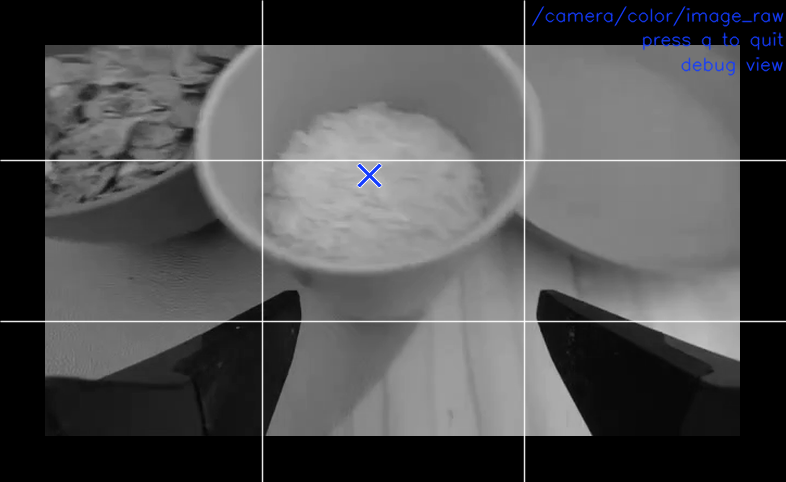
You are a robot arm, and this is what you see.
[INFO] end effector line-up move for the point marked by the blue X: 0.017 m to the left, 0.037 m up.
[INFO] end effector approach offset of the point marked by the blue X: 0.017 m.
